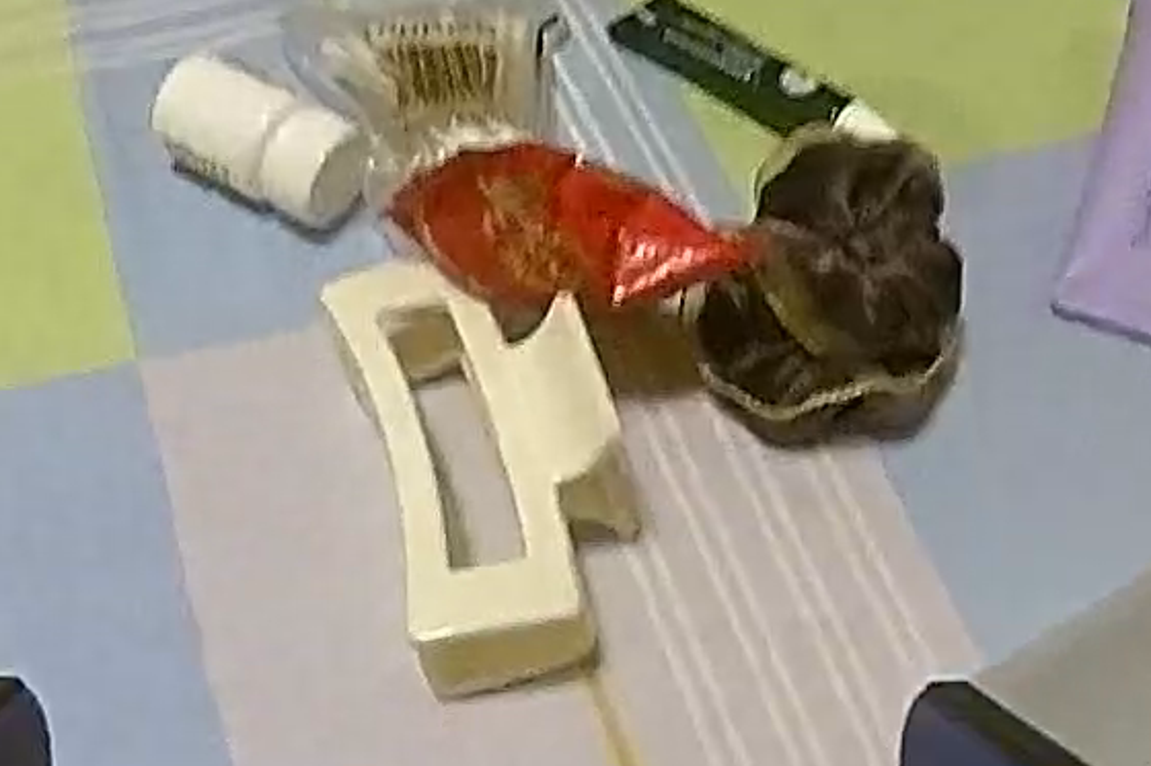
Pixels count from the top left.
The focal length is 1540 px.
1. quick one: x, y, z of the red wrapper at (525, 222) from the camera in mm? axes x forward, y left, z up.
(288, -9, 21)
